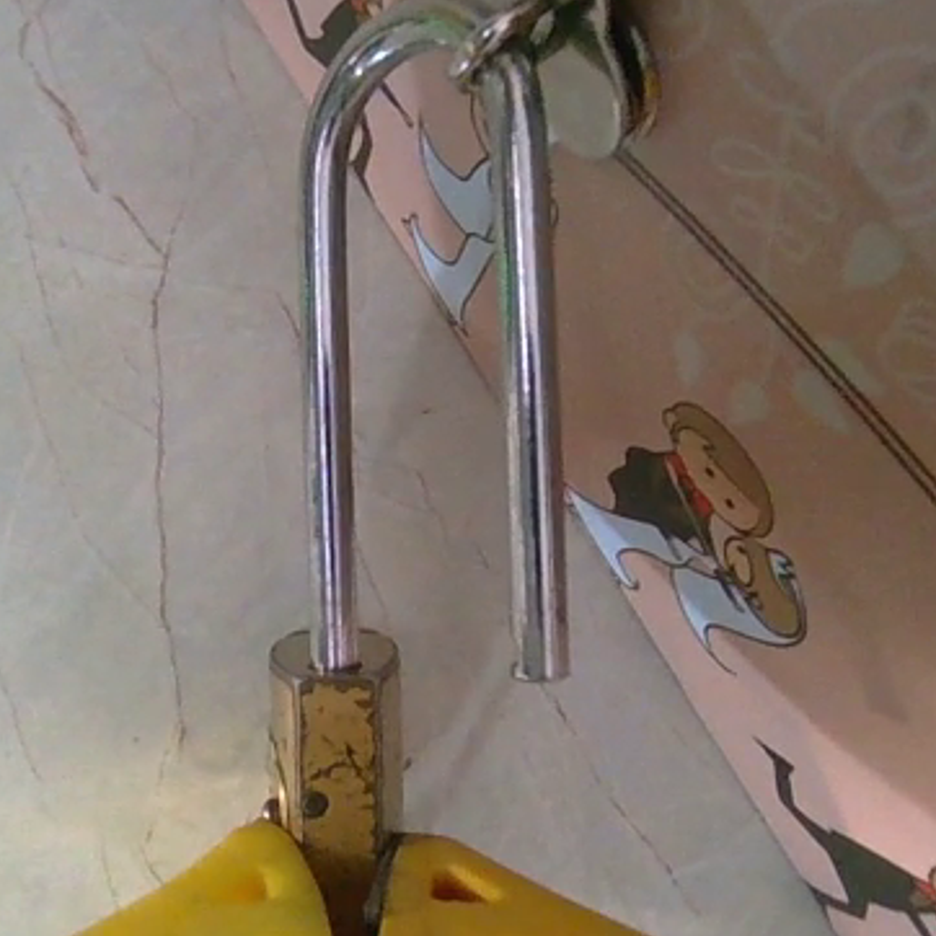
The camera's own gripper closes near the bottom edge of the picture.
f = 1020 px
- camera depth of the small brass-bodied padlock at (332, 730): 3 inches
